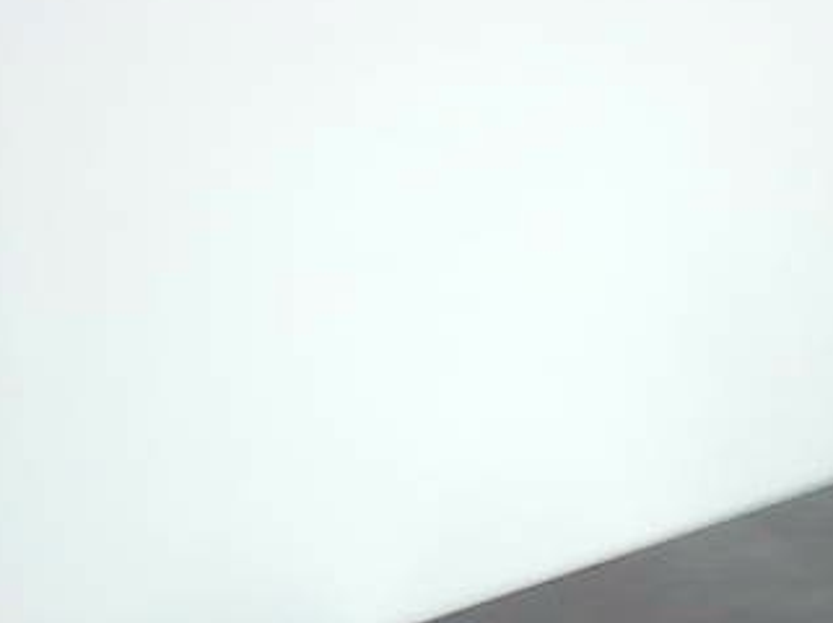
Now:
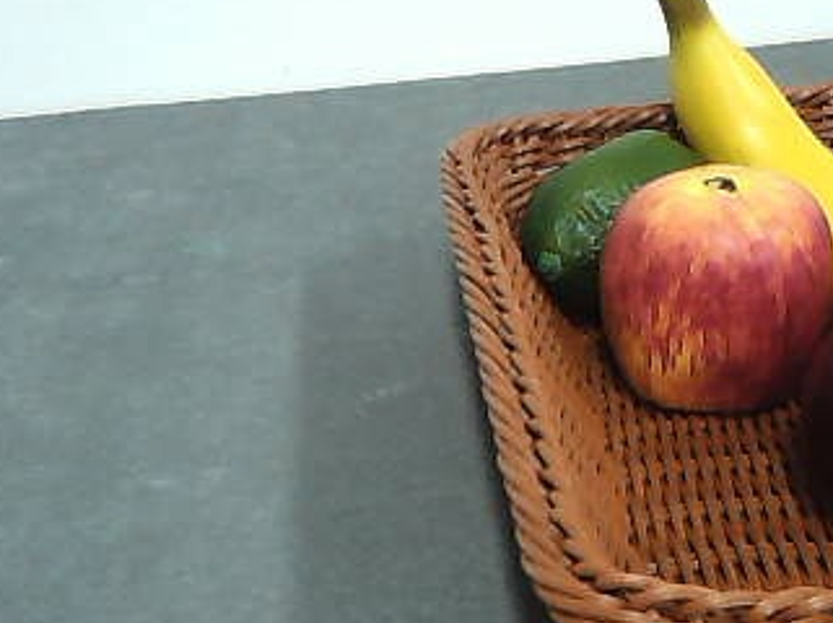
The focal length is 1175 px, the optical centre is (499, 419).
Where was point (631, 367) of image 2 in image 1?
out of view
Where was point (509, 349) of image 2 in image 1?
out of view
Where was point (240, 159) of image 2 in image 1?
out of view
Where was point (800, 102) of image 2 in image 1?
out of view
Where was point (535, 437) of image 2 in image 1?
out of view
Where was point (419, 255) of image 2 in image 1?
out of view
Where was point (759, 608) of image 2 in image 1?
out of view
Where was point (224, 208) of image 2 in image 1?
out of view
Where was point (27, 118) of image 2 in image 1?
out of view
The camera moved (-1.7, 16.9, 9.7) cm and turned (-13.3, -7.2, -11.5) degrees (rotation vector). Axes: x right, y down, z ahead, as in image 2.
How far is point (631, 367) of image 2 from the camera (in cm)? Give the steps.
In image 1: out of view, so can't triangulate
Estimated depth ≈ 35.8 cm
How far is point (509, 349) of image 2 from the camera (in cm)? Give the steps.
In image 1: out of view, so can't triangulate
Estimated depth ≈ 30.1 cm
